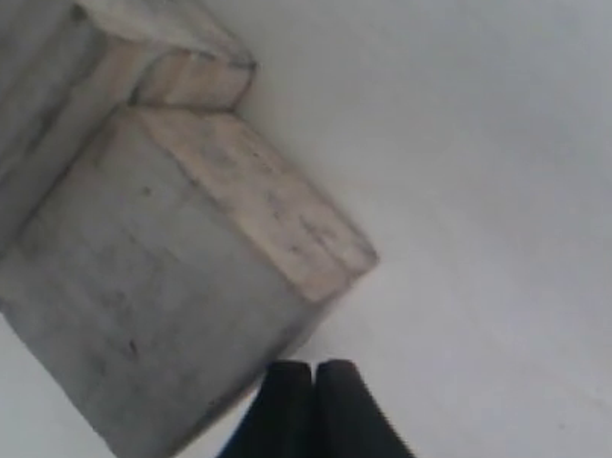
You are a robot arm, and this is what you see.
Relative to the camera, the smallest cube at (167, 314) sits at a depth of 0.102 m.
In the comparison between the surface at (350, 392) and the surface at (403, 419), the closer to the camera is the surface at (350, 392).
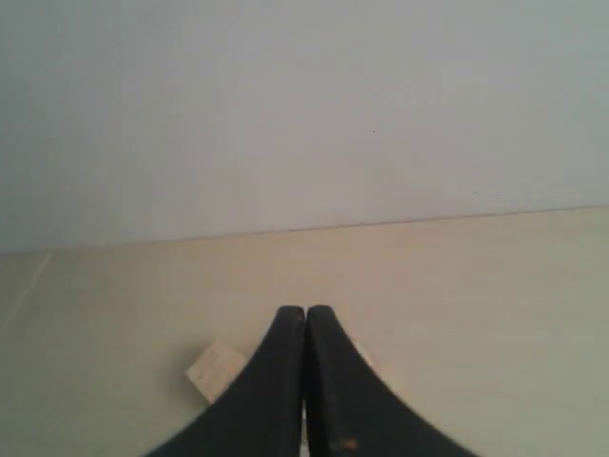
Relative to the camera, the cube at (215, 370) sits at a depth of 0.603 m.
In the comparison between the surface at (584, 136) and the surface at (180, 91), the closer to the camera is the surface at (584, 136).
